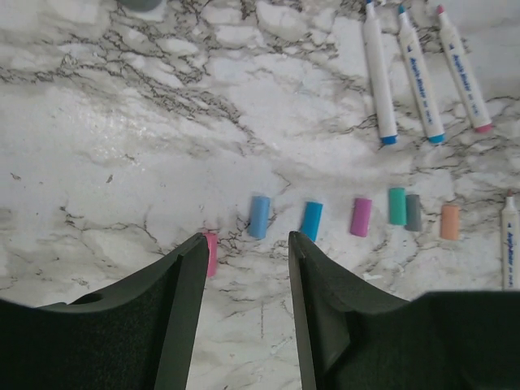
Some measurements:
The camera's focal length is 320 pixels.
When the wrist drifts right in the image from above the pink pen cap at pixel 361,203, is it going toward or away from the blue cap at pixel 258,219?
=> Away from.
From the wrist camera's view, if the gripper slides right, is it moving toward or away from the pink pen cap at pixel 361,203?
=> Toward.
